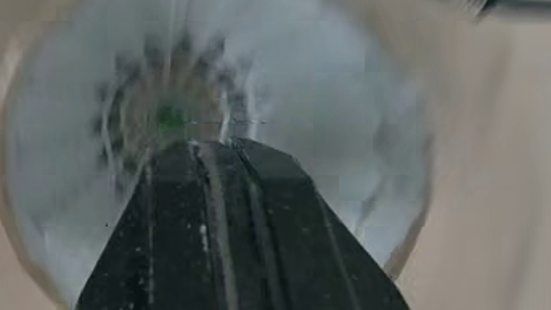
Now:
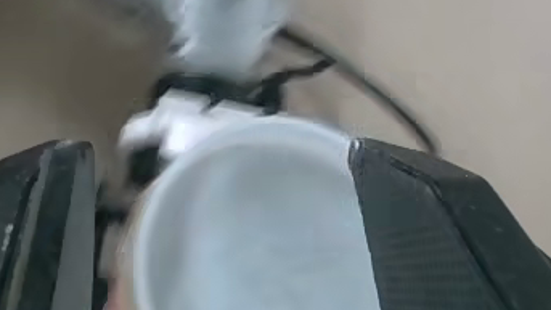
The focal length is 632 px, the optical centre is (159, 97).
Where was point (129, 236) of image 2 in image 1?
moved
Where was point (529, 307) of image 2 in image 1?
on the gripper
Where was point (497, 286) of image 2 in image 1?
on the gripper
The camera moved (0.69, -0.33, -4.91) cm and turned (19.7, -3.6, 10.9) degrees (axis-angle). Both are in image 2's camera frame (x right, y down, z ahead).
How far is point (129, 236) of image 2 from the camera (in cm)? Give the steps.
Match in image 1: it moved, so can't triangulate
Estimated depth ~ 13.5 cm
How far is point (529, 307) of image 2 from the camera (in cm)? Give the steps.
Match in image 1: it moves with the camera, so can't triangulate
Estimated depth ~ 6.1 cm
